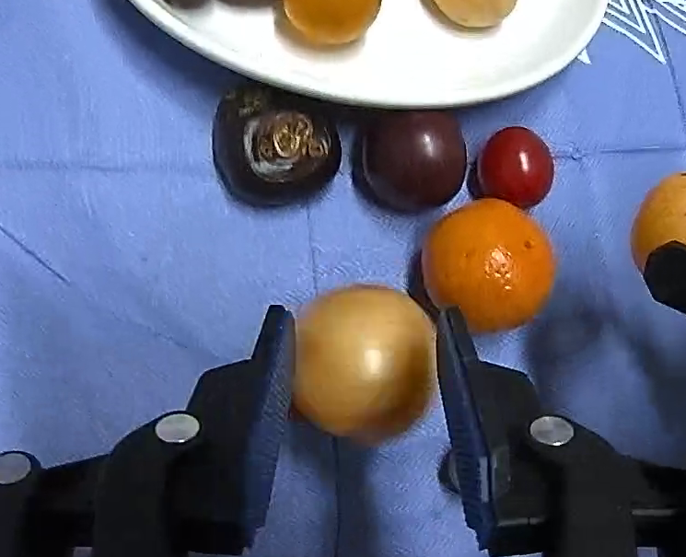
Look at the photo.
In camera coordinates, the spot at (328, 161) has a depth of 8in.
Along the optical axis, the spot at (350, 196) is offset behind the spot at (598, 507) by 6in.
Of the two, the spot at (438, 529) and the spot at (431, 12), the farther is the spot at (431, 12).
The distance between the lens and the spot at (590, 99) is 10in.
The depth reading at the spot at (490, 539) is 3in.
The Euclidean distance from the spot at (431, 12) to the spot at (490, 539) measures 9in.
